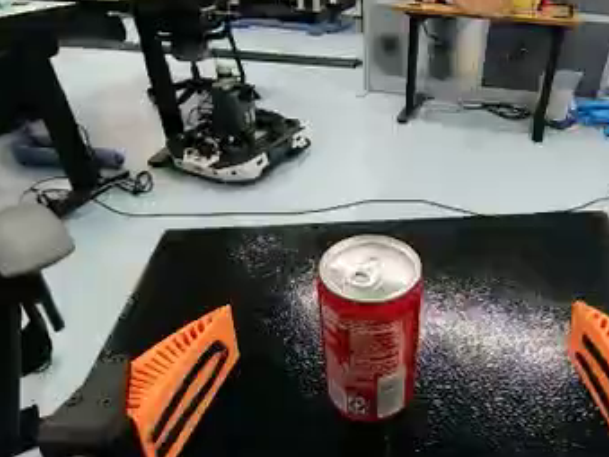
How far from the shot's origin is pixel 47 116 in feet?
6.261

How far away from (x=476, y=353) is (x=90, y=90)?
378.8 cm

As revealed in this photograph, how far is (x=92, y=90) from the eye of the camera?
352.5 cm

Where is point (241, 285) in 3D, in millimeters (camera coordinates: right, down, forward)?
(-49, 47, 374)

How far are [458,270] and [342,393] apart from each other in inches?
6.72

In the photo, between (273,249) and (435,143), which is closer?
(273,249)

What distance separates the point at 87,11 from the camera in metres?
1.824

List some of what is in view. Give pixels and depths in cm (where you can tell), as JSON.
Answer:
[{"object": "thin dark cord", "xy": [349, 206]}, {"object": "red can", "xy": [372, 357], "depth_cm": 22.6}]

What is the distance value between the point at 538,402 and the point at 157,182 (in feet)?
7.211

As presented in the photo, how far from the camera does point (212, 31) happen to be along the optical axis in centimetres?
286.0

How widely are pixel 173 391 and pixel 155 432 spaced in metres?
0.013

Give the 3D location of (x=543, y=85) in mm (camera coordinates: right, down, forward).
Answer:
(1477, -897, 2432)

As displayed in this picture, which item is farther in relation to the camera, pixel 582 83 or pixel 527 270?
pixel 582 83

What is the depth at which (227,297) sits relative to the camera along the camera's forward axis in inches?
14.25

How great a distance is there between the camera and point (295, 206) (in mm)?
1992

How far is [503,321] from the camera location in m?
0.312

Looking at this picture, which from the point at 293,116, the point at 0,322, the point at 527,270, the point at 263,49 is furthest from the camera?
the point at 263,49

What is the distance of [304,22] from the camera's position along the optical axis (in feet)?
18.137
